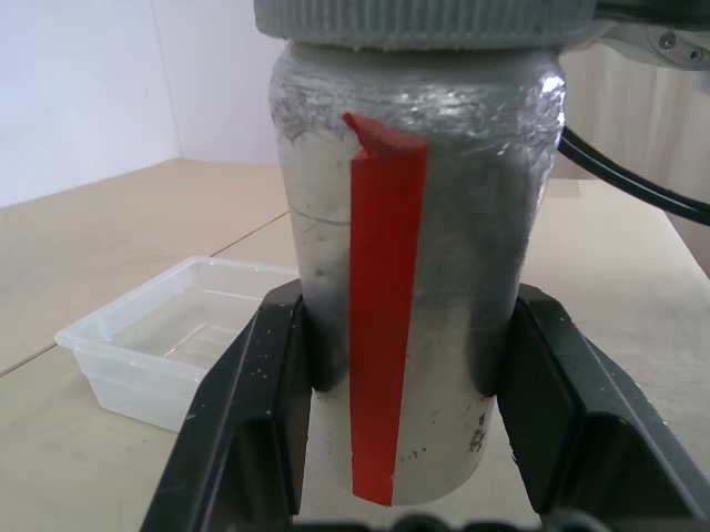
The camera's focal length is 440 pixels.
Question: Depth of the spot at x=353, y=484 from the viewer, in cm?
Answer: 9.3

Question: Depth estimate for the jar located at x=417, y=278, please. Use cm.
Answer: 6.4

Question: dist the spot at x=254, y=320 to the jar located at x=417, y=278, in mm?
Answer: 31

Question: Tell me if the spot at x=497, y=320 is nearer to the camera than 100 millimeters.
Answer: Yes.

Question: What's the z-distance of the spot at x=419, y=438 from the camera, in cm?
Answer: 8.2

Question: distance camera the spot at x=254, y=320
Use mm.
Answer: 77

